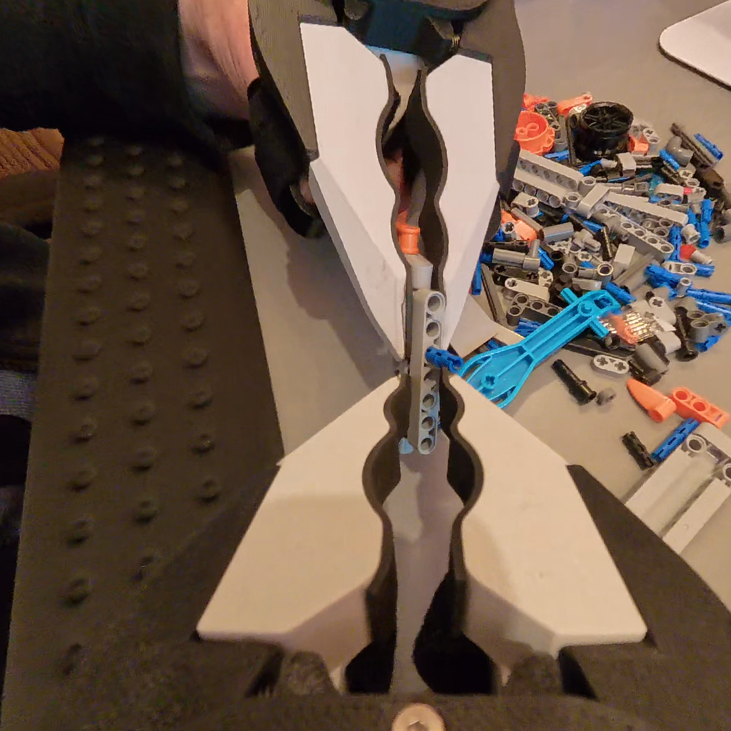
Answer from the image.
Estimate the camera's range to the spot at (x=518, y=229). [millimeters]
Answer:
Around 244 mm
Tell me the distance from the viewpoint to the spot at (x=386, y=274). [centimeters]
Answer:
Around 14.6 cm
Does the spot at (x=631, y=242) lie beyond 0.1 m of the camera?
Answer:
Yes
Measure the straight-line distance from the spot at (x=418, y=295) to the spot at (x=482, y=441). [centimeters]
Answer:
Around 6.0 cm
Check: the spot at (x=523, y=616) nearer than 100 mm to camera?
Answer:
Yes
